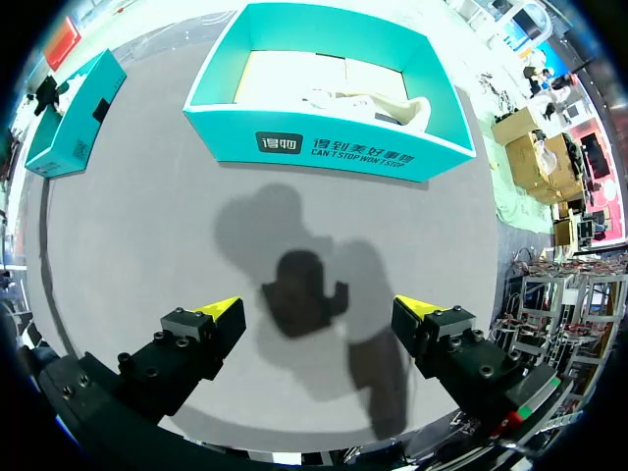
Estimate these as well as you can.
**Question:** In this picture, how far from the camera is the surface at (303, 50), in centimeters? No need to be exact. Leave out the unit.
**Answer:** 33

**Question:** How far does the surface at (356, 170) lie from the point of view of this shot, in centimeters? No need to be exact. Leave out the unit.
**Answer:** 32

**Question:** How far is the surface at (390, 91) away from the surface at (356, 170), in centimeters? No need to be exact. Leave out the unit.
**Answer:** 22

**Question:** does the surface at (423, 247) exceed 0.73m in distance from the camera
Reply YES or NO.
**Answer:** NO

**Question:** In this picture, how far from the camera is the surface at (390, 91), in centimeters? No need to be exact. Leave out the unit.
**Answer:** 36

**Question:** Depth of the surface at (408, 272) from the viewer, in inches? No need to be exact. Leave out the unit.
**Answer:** 13

